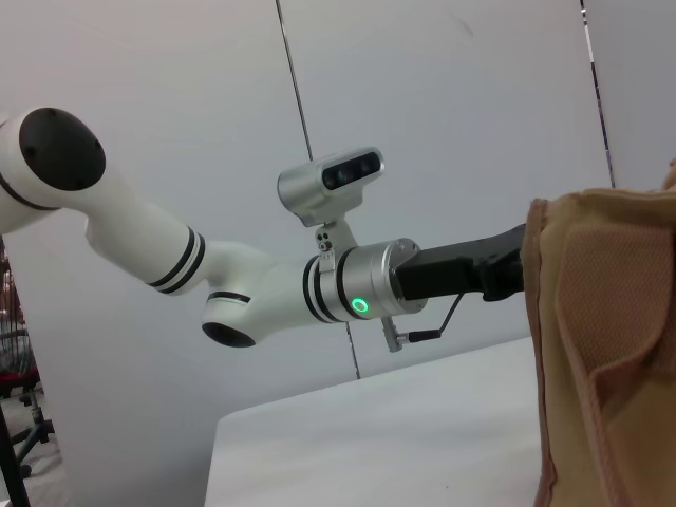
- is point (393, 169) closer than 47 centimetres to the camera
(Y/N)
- N
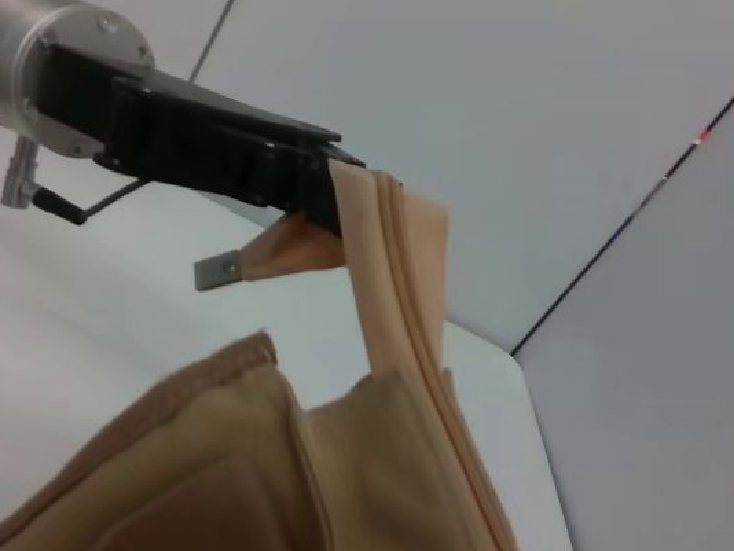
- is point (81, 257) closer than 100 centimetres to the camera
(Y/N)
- Y
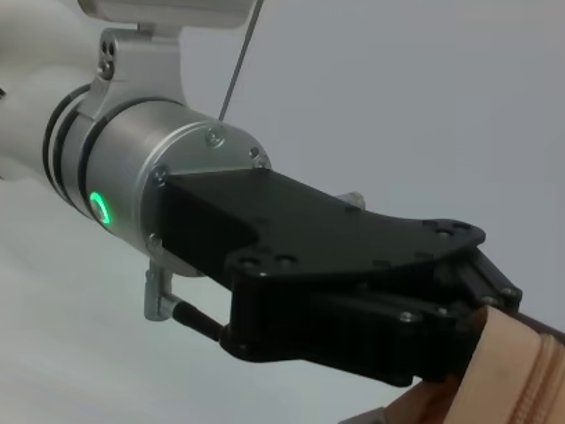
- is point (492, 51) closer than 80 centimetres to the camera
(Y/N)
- Y
